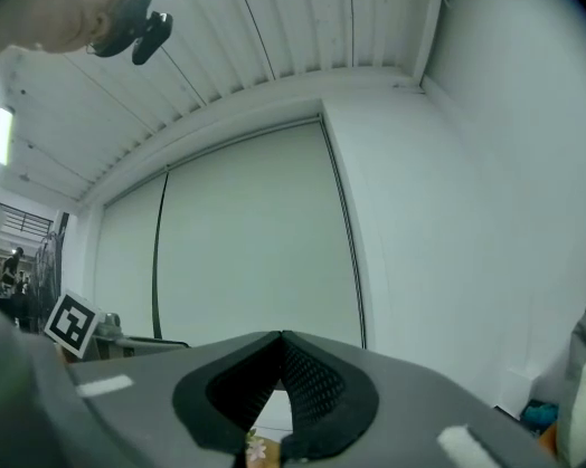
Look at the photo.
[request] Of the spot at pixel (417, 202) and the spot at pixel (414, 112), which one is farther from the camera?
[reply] The spot at pixel (414, 112)
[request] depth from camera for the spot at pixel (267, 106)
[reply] Around 1.279 m
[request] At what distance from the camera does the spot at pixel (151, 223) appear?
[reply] Around 1.454 m
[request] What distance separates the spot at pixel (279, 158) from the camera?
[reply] Around 1.346 m
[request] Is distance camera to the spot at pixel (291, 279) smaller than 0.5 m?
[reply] No
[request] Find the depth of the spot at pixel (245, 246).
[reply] Around 1.170 m
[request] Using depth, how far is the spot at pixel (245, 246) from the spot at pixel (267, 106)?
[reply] Around 1.210 m
